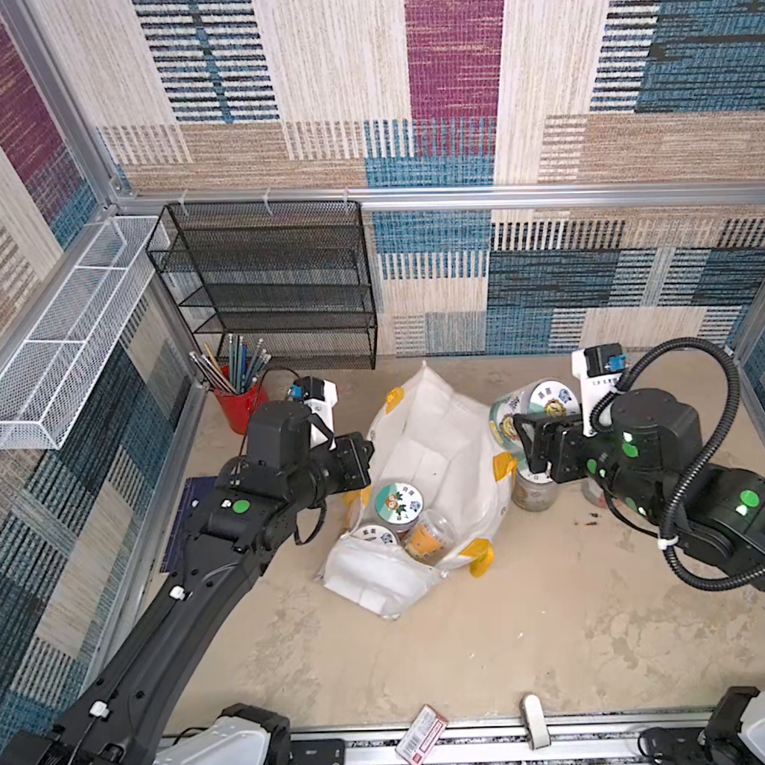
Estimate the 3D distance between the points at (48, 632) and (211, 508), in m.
0.479
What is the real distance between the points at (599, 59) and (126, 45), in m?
0.663
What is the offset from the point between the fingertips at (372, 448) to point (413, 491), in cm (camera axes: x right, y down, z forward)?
4.8, 8.0, 14.2
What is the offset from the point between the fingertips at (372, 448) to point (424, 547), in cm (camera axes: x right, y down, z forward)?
7.0, 15.5, 7.9
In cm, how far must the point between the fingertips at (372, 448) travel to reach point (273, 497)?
21.9
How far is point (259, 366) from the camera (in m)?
1.043
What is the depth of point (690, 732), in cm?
76.8
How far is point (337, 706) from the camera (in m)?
0.807
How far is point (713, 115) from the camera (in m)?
0.878
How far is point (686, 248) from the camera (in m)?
1.074
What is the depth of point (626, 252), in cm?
108.4
